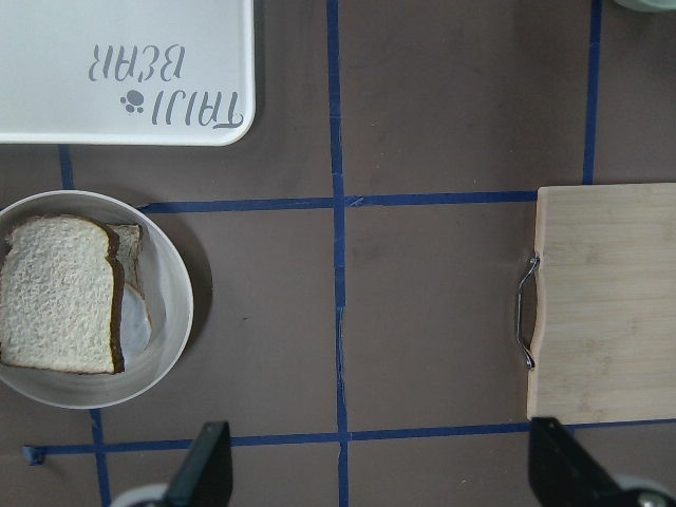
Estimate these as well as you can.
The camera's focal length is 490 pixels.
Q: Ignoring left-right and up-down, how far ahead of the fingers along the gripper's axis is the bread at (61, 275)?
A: Estimated 10.9 in.
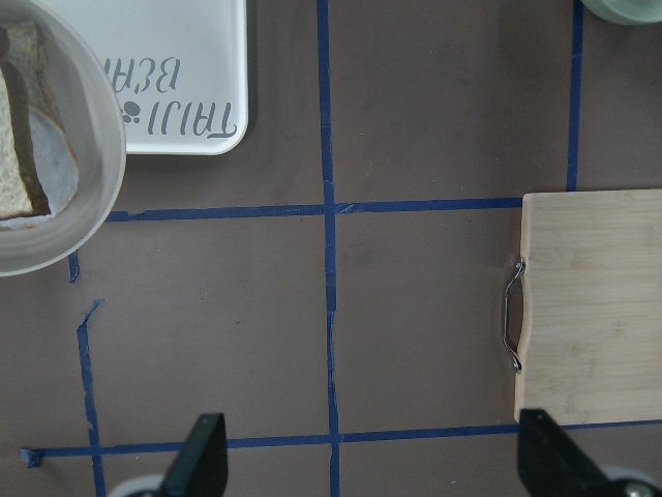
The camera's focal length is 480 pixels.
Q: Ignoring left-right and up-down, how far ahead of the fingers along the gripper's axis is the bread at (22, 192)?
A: Estimated 5.3 in.
